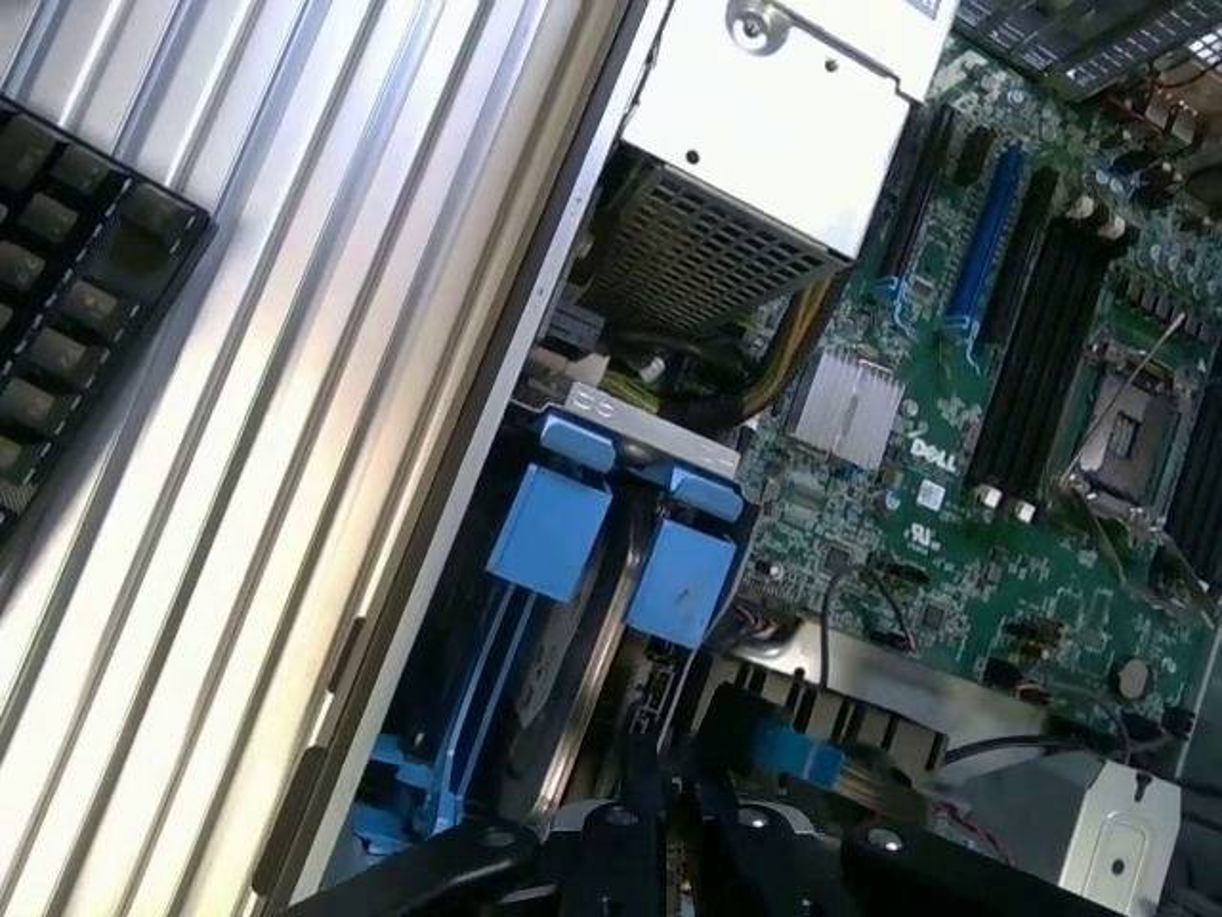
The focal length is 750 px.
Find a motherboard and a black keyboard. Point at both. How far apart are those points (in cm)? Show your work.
Motherboard: pixel (982, 440), depth ≈ 35.0 cm
Black keyboard: pixel (100, 247), depth ≈ 25.5 cm
Offset in the image plane ≈ 35.5 cm
Depth offset = 35.0 - 25.5 = 9.5 cm
Straight-line distance = √(offset in the image plane² + depth offset²) = √(35.5² + 9.5²) = 36.7 cm
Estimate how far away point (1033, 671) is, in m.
0.361
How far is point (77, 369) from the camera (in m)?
0.249
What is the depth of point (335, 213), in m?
0.304
